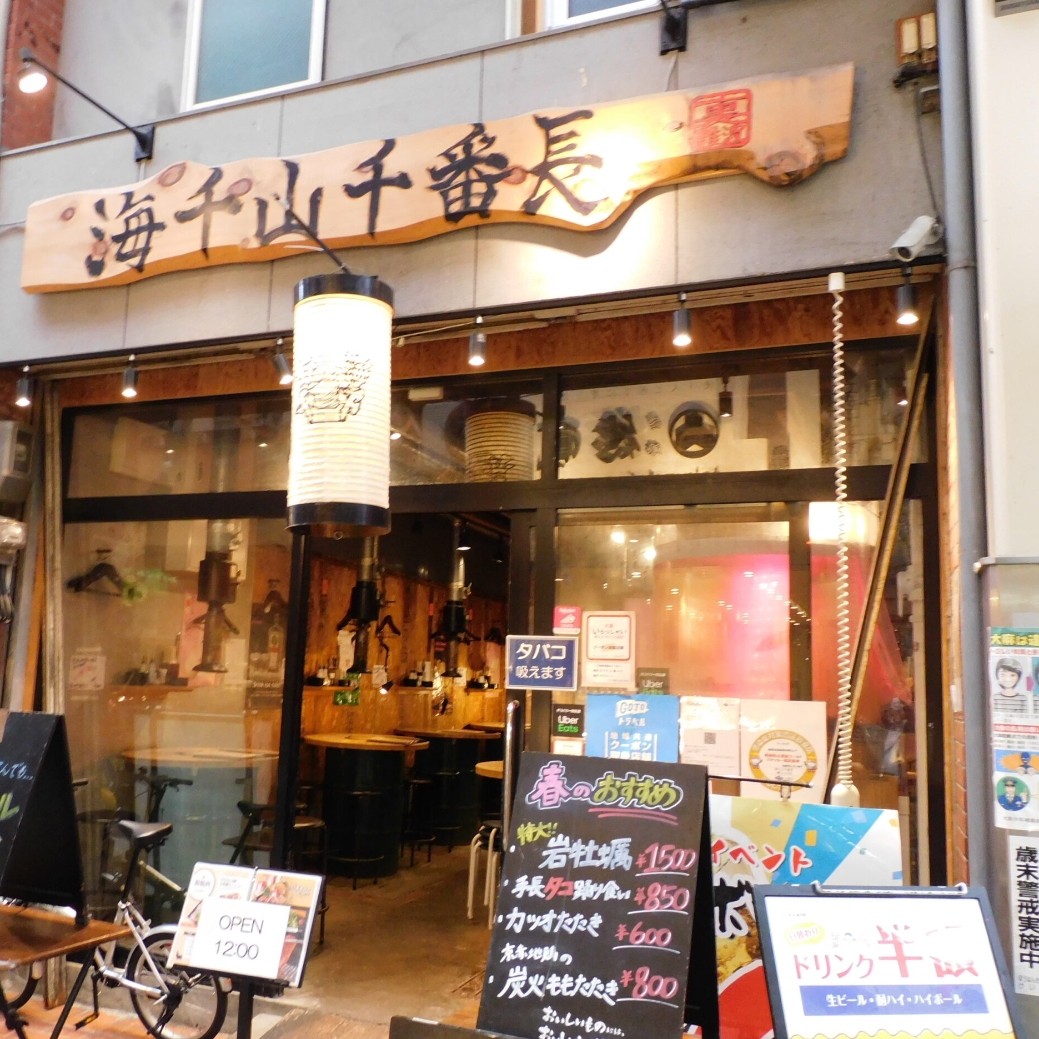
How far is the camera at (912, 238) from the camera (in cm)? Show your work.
Edge pixels: (936, 219), (897, 258)
Real size ≈ 16.7 cm
Size in the image = √((936 − 897)² + (258 − 219)²) = 55 px
Focal length ≈ 990 px
Distance = focal length × real size ÷ size in the image = 990 × 16.7 ÷ 55 = 300.6 cm
